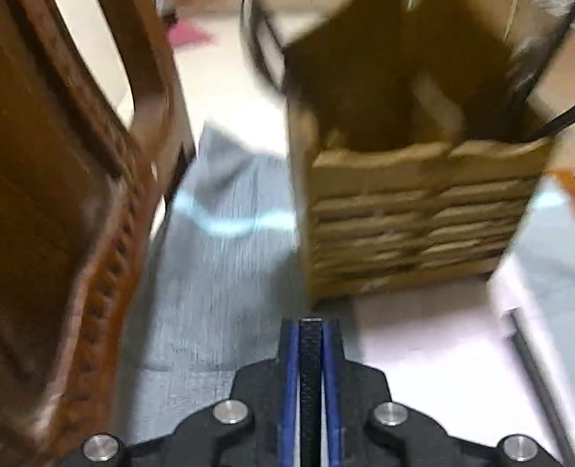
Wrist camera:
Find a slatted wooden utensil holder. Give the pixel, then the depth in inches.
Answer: column 416, row 216, 9 inches
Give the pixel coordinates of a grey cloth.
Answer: column 212, row 310
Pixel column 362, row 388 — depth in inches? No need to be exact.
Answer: 4 inches.
